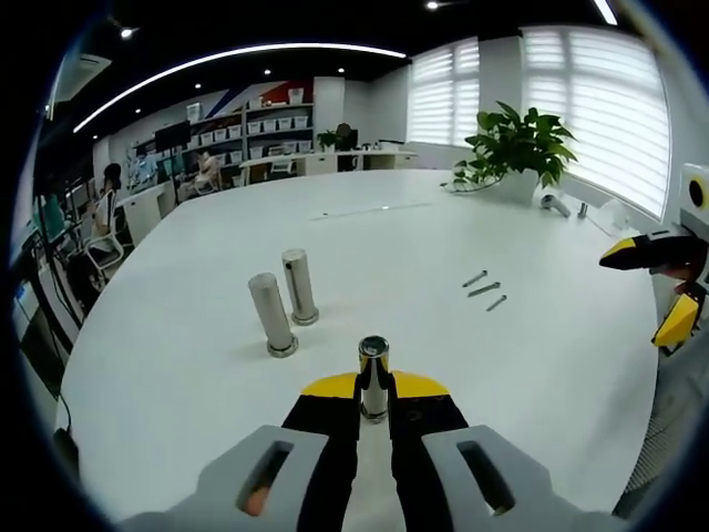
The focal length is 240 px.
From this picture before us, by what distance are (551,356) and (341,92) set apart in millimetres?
5894

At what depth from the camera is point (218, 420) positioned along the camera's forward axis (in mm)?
108

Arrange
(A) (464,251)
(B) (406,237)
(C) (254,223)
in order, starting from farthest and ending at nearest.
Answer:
1. (C) (254,223)
2. (B) (406,237)
3. (A) (464,251)

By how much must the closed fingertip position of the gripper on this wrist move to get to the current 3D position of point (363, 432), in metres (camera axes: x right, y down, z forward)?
(-0.008, 0.039, 0.001)

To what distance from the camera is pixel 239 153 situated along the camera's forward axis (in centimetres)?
393.0

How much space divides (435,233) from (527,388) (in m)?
0.293

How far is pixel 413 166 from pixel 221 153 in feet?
13.044

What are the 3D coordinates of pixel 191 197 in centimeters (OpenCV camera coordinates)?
(-302.1, -121.7, 294.0)

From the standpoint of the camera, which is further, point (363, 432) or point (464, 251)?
point (464, 251)

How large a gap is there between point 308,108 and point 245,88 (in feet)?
5.525

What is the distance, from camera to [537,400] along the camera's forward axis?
0.396 ft

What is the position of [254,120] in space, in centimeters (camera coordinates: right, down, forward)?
(-247.1, -317.9, 376.2)

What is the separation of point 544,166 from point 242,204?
0.937 m

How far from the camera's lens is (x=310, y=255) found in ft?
1.008

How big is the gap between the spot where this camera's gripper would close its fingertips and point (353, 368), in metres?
0.048

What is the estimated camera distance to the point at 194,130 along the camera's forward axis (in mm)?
3285

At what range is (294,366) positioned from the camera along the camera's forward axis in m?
0.158

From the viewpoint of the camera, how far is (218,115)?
11.071 ft

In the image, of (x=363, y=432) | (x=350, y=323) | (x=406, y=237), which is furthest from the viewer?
(x=406, y=237)

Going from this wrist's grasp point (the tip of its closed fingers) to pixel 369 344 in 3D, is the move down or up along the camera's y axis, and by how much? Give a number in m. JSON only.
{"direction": "up", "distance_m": 0.024}

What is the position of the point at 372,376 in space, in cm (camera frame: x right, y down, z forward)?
(0.1, 5.1, 10.4)

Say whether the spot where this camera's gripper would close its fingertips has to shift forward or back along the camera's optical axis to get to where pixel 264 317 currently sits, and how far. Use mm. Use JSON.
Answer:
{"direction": "forward", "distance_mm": 32}

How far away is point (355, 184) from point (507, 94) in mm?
2610

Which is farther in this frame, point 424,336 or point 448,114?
point 448,114

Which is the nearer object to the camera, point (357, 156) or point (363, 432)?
point (363, 432)

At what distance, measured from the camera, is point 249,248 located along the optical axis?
323 mm

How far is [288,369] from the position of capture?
0.154m
